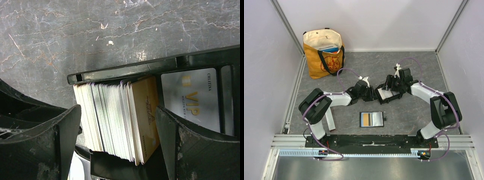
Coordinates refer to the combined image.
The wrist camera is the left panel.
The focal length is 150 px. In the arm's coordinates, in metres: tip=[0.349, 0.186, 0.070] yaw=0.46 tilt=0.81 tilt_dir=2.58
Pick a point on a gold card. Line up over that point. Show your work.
Gold card: pixel (146, 112)
Going straight down, the gripper lands at: (118, 107)
Error right in the image ≈ 0.025 m
Error up in the image ≈ -0.008 m
Image right, in the arm's axes = (cos(yaw), sin(yaw)) = (cos(0.46), sin(0.46)) = (0.896, 0.444)
Image up, in the arm's axes = (-sin(yaw), cos(yaw)) = (-0.444, 0.896)
Move = error right · image right + error up · image up = 0.025 · (0.896, 0.444) + (-0.008) · (-0.444, 0.896) = (0.026, 0.004) m
Target = tip + move = (0.349, 0.186) + (0.026, 0.004) = (0.375, 0.190) m
Length of the move = √(0.026² + 0.004²) = 0.026 m
Lined up before moving (within 0.02 m)? 0.026 ≥ 0.02, so no
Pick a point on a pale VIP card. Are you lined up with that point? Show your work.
Pale VIP card: pixel (191, 99)
Going straight down, the gripper lands at: (118, 107)
Error right in the image ≈ 0.066 m
Error up in the image ≈ 0.005 m
Image right, in the arm's axes = (cos(yaw), sin(yaw)) = (cos(0.46), sin(0.46)) = (0.896, 0.444)
Image up, in the arm's axes = (-sin(yaw), cos(yaw)) = (-0.444, 0.896)
Move = error right · image right + error up · image up = 0.066 · (0.896, 0.444) + 0.005 · (-0.444, 0.896) = (0.057, 0.034) m
Target = tip + move = (0.349, 0.186) + (0.057, 0.034) = (0.406, 0.220) m
Length of the move = √(0.057² + 0.034²) = 0.066 m
Lined up (within 0.02 m)? 0.066 ≥ 0.02, so no
